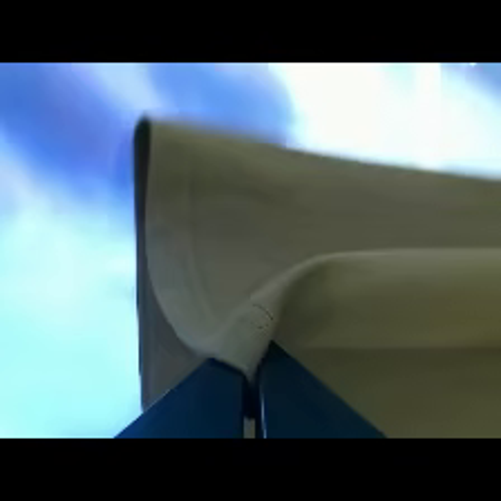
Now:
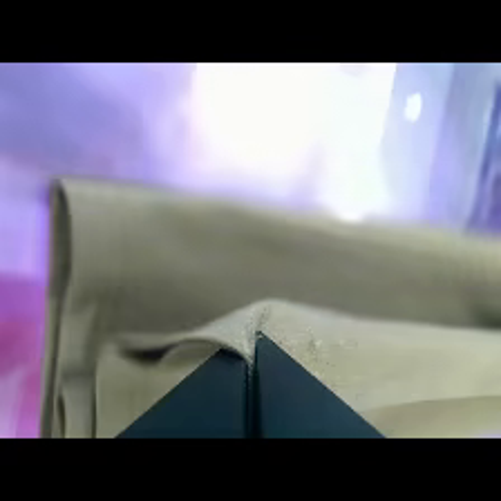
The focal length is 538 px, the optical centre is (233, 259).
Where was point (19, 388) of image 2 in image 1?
out of view
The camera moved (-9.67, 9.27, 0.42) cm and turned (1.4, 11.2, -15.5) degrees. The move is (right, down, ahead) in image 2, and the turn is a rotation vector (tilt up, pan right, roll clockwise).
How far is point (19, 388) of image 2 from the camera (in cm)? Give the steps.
Same point in image 1: out of view, so can't triangulate
Depth ≈ 20.7 cm
